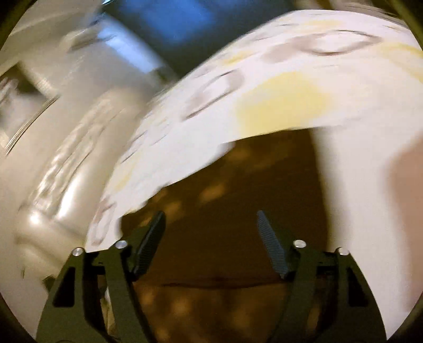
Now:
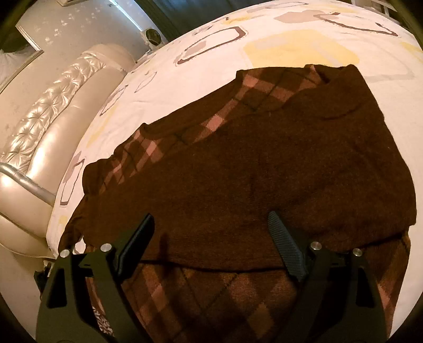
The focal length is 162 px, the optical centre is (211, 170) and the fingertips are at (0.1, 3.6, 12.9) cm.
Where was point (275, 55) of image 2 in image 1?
[264, 112]
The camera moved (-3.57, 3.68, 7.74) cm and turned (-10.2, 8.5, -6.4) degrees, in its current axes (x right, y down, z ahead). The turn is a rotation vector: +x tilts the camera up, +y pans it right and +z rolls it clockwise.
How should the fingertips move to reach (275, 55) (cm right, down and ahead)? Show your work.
Match in image 1: (264, 112)
Lens distortion: too large to triangulate
Depth by eye ~ 19.6 cm
Right of the camera ~ 10.4 cm
Down from the camera ~ -18.4 cm
From the fingertips = (right, down, depth) - fingertips = (10.4, -18.4, 19.6) - (0.1, 3.6, 12.9) = (10.3, -22.0, 6.7) cm
Would closing now pinch that exact spot? no
